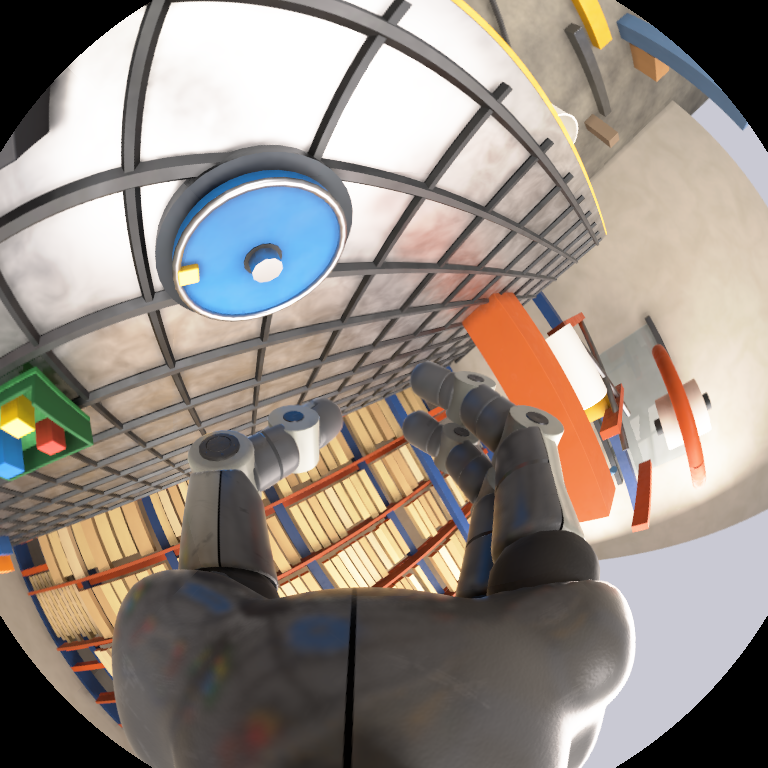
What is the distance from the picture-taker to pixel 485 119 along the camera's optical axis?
16.1 centimetres

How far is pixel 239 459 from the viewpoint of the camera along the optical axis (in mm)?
88

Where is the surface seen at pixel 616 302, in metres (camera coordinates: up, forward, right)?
(0.744, 1.742, 2.122)

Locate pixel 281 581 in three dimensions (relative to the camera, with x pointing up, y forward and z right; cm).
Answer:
(-222.1, 231.9, -115.3)

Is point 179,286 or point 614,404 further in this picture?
point 614,404

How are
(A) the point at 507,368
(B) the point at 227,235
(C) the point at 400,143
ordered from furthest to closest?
(A) the point at 507,368, (C) the point at 400,143, (B) the point at 227,235

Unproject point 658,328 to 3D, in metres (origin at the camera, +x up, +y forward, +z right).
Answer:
(0.492, 1.470, 2.436)

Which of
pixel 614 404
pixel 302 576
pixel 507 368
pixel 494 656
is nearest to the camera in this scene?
pixel 494 656

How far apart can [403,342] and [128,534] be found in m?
2.700

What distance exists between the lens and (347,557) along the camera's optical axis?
2172 mm

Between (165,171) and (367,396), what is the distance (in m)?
1.117

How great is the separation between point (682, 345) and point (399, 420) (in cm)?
307.6

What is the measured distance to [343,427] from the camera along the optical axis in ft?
9.511

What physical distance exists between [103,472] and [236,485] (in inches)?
28.10

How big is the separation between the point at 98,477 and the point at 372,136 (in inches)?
33.66

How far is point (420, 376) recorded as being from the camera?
137 millimetres

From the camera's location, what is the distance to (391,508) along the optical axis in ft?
8.352

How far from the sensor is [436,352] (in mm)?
1045

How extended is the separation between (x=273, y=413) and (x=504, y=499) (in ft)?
0.358

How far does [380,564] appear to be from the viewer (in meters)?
2.282

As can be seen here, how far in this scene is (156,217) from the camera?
0.125m

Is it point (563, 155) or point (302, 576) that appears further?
point (302, 576)

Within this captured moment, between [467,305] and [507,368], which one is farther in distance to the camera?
[507,368]
